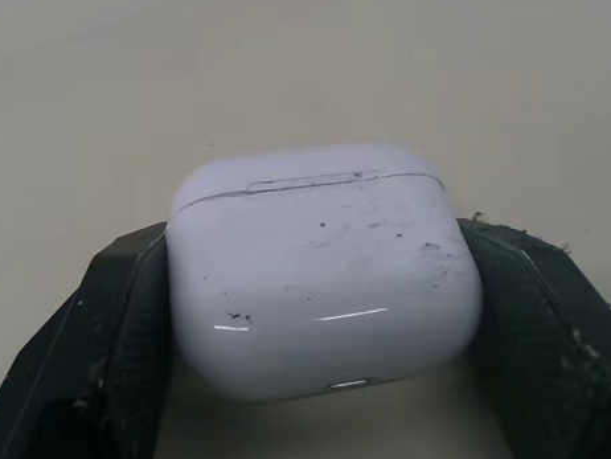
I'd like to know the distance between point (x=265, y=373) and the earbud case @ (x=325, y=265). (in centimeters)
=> 1.8 cm.
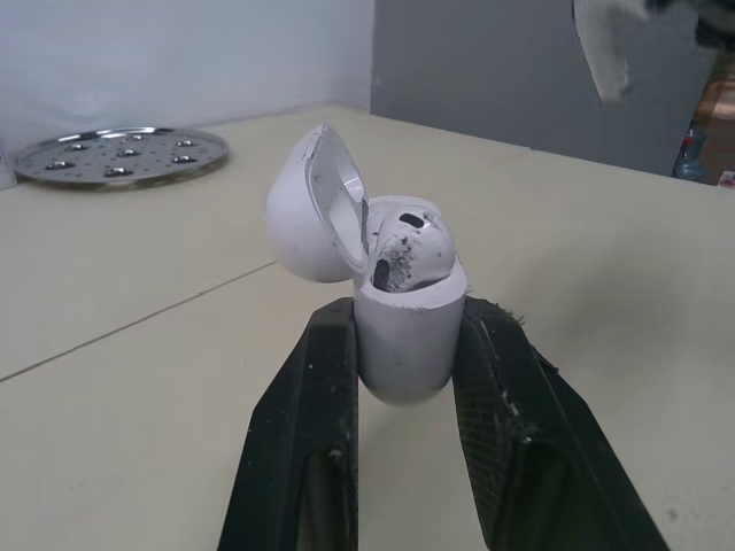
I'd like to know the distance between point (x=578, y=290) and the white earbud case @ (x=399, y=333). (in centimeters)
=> 21.9 cm.
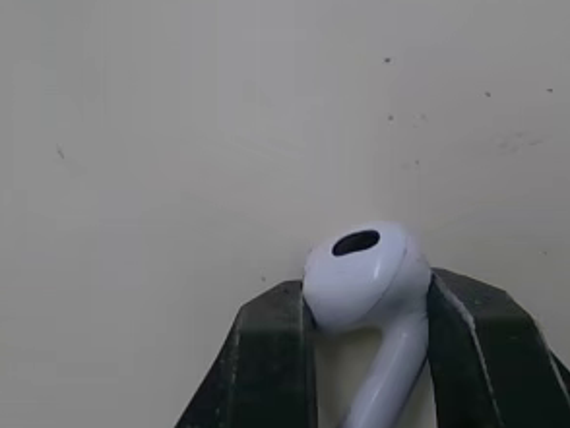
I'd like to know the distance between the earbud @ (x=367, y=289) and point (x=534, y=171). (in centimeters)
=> 3.1 cm.
